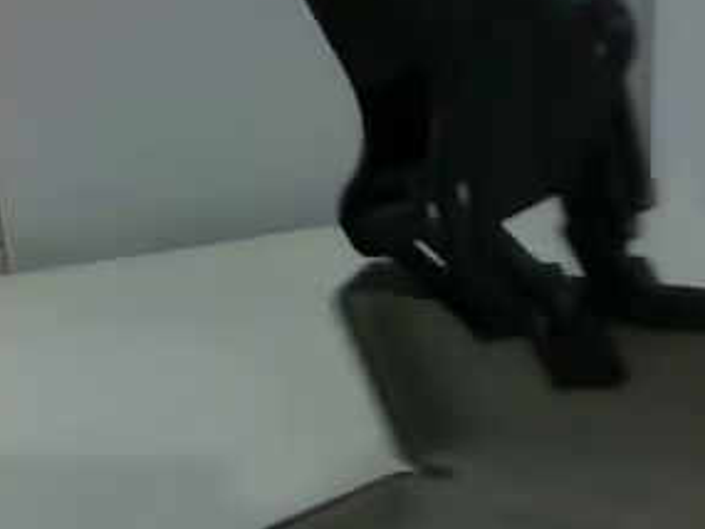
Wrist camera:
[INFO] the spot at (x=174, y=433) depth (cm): 59.4
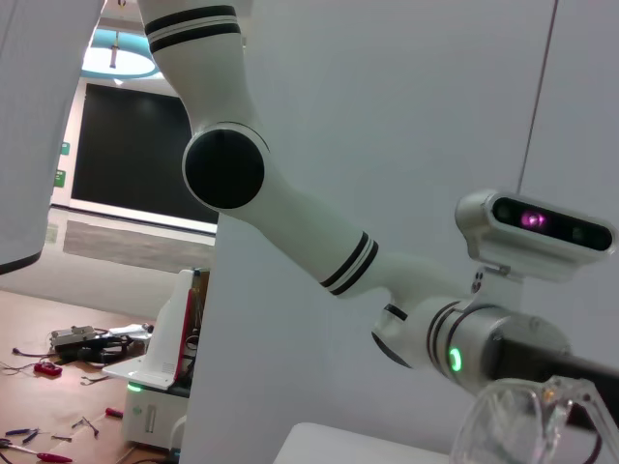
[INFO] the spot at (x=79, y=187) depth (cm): 525.3
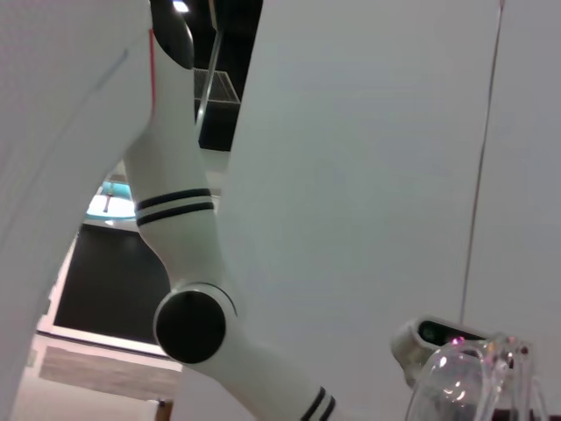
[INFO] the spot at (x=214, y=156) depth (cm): 432.1
